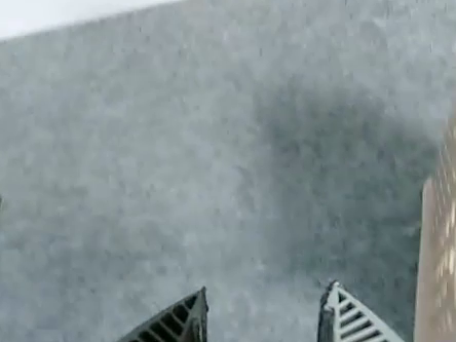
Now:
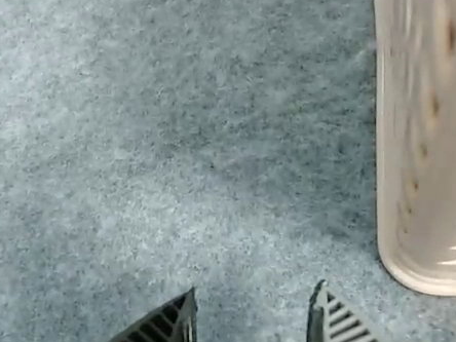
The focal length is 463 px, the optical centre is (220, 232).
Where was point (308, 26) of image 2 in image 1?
[380, 201]
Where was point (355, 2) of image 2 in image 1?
[410, 189]
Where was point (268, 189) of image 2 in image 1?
hidden
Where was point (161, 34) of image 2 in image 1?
[287, 191]
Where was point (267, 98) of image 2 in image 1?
[354, 245]
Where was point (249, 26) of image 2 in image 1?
[343, 195]
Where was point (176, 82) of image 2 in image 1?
[297, 226]
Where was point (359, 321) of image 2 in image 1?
on the gripper
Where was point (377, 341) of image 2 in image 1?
on the gripper
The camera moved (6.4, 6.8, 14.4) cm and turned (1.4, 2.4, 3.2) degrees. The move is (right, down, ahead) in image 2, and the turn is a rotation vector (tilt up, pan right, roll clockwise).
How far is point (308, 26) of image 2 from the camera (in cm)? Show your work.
In image 1: (380, 201)
Lens distortion: small
With the camera's turn undone = (380, 201) rotated by (-1.4, -2.4, -3.2) degrees = (357, 204)
Parallax in y = 204 - 26 = 178 px
Pixels from centre = 204 - 232 = -28 px
Depth = (focal length * move down - pixels from centre * move ahead) / parallax = (463 * 6.8 - (-28) * 14.4) / 178 = (3148.4 - (-403.2)) / 178 = 3551.6 / 178 = 20.0 cm
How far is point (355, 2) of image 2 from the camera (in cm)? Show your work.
In image 1: (410, 189)
Lens distortion: small
With the camera's turn undone = (410, 189) rotated by (-1.4, -2.4, -3.2) degrees = (385, 191)
Parallax in y = 191 - 2 = 189 px
Pixels from centre = 191 - 232 = -41 px
Depth = (focal length * move down - pixels from centre * move ahead) / parallax = (463 * 6.8 - (-41) * 14.4) / 189 = (3148.4 - (-590.4)) / 189 = 3738.8 / 189 = 19.8 cm
